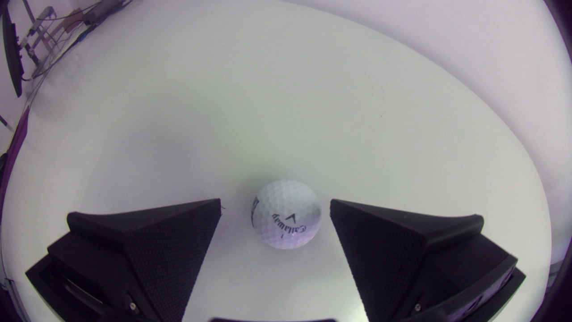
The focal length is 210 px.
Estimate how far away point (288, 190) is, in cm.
10.4
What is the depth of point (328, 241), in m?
0.13
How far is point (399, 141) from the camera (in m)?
0.17
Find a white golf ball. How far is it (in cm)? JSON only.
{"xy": [287, 214], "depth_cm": 9.8}
